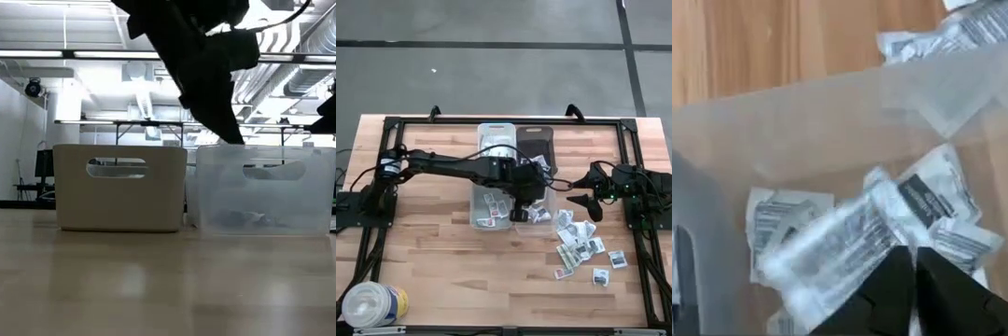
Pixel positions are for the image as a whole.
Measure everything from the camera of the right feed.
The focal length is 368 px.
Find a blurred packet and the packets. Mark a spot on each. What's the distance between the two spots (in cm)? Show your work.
Blurred packet: pixel (842, 230), depth: about 21.4 cm
Packets: pixel (944, 214), depth: about 21.1 cm
Difference in the image plane: about 6.0 cm
Depth difference = 21.4 - 21.1 = 0.3 cm
Total distance = sqrt(difference in the image plane^2 + depth difference^2) = sqrt(6.0^2 + 0.3^2) = 6.0 cm
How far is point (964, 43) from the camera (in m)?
0.252
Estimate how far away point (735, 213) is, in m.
0.238
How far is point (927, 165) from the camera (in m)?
0.219
